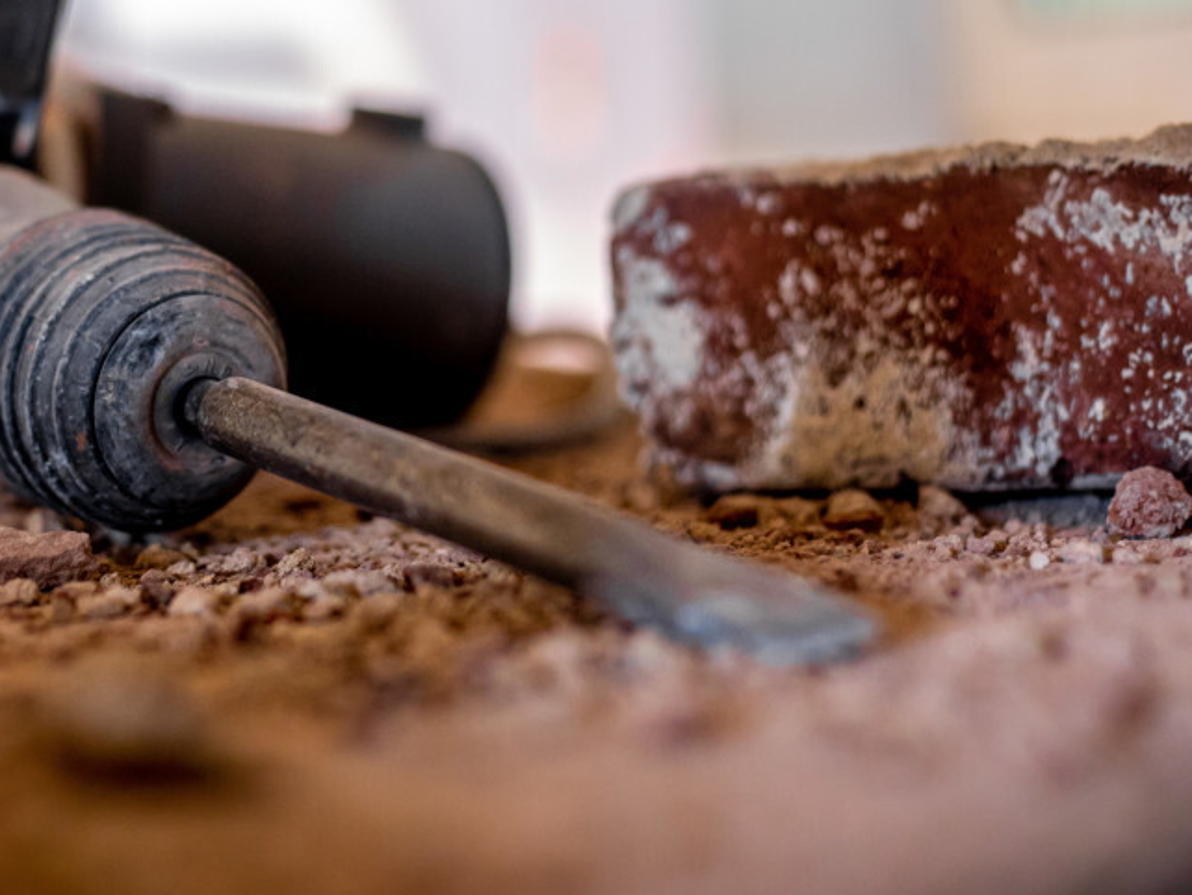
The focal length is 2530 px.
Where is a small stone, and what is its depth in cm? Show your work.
Position in the image: (130, 734)
Endpoints: (45, 715), (227, 758)
Size in the image = √((227 − 45)² + (758 − 715)²) = 187 px
Real size ≈ 2.9 cm
Distance = focal length × real size / size in the image = 2530 × 2.9 / 187 = 39.2 cm
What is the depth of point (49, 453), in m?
0.529
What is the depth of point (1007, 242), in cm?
56.0
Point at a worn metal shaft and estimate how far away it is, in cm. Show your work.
Position in the image: (531, 526)
Endpoints: (184, 398), (860, 648)
Size in the image = √((860 − 184)² + (648 − 398)²) = 721 px
Real size ≈ 12.9 cm
Distance = focal length × real size / size in the image = 2530 × 12.9 / 721 = 45.3 cm
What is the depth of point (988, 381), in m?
0.565
